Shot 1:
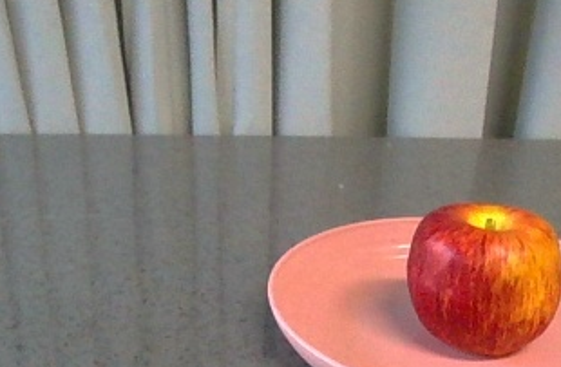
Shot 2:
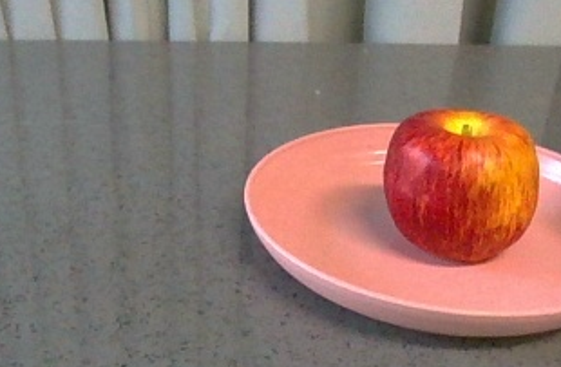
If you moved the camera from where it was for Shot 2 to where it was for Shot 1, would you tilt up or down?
Up
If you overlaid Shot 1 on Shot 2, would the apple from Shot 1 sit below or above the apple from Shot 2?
Below
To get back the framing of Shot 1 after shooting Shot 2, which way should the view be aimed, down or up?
Up
